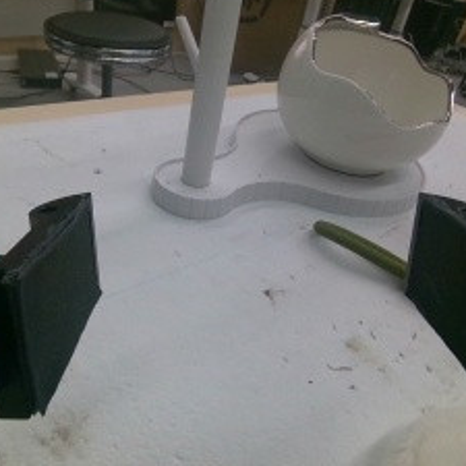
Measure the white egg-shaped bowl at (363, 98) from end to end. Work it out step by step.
True span ≈ 12.6 cm
Edges: (285, 60), (436, 141)
Apparent span = √((436 − 285)² + (141 − 60)²) = 171 px
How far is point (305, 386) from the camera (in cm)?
20.3
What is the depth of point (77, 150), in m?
0.34
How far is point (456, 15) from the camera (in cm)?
344.9
